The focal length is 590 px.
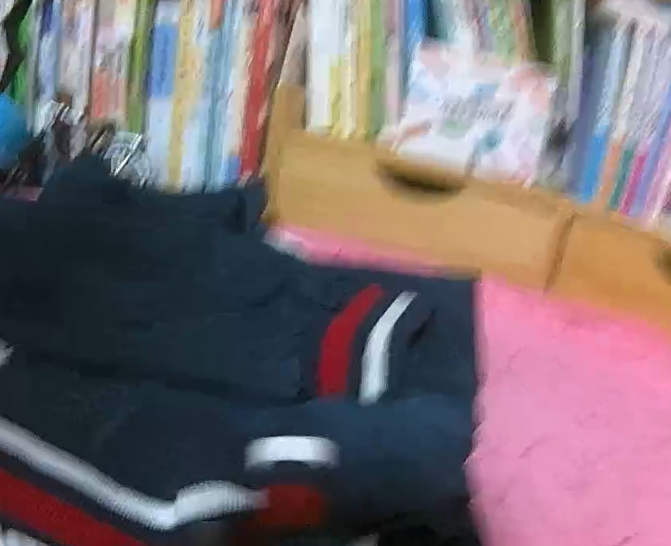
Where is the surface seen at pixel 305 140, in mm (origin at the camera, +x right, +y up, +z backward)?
(-23, 108, -478)

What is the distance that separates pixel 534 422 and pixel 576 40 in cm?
34.1

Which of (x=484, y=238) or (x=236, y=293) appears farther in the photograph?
(x=484, y=238)

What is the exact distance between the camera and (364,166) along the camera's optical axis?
465 mm

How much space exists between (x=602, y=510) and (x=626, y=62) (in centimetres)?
36.2

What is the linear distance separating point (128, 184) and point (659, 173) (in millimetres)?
422

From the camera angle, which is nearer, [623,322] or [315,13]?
[623,322]

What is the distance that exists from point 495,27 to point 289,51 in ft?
0.587

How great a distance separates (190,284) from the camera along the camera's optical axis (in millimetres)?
286

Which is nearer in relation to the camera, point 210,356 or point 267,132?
point 210,356

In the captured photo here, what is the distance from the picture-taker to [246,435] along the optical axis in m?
0.193

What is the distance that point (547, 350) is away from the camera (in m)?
0.366

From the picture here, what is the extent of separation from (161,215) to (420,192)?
0.198 m

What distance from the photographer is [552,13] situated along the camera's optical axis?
464 millimetres

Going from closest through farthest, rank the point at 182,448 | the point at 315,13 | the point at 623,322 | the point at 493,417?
the point at 182,448
the point at 493,417
the point at 623,322
the point at 315,13

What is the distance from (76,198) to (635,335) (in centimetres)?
42.1

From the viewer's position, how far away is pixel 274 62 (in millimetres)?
475

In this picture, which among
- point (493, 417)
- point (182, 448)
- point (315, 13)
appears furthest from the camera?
point (315, 13)

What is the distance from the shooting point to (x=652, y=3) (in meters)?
0.420

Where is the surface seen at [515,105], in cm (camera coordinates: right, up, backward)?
(14.0, 13.4, -43.8)

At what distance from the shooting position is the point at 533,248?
0.455 metres

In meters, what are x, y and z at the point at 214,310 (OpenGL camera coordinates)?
(-0.054, -0.016, -0.266)

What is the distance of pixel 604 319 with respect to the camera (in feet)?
1.422
